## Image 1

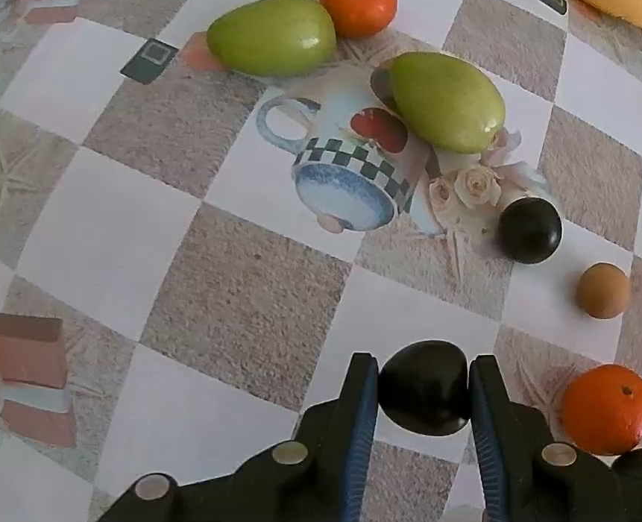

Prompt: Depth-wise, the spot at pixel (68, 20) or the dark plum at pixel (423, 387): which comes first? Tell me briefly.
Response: Looks like the dark plum at pixel (423, 387).

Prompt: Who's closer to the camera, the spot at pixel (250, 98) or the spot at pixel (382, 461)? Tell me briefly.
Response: Should be the spot at pixel (382, 461).

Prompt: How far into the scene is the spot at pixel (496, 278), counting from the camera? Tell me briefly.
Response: Around 18.9 cm.

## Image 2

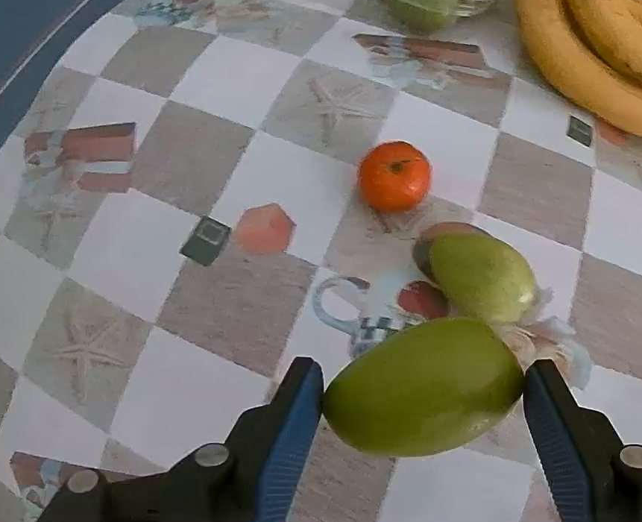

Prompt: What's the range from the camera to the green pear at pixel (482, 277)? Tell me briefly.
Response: 19.6 cm.

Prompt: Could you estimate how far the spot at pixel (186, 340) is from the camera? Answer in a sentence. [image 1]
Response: It's 17.0 cm away.

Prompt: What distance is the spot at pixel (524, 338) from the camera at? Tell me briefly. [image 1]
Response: 18.3 cm.

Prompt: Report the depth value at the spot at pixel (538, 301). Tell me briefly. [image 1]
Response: Looks like 18.8 cm.

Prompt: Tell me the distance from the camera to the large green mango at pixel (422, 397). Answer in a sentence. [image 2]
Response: The large green mango at pixel (422, 397) sits about 10.3 cm away.

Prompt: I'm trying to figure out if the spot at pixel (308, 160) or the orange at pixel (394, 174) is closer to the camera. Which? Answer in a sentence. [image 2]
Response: The orange at pixel (394, 174) is closer to the camera.

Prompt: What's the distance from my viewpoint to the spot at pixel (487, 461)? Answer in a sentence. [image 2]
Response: Its depth is about 19.5 cm.

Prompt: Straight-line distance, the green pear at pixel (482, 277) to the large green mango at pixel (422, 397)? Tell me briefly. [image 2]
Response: Around 10.8 cm.

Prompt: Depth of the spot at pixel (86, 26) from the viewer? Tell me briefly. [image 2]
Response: Somewhere near 31.3 cm.

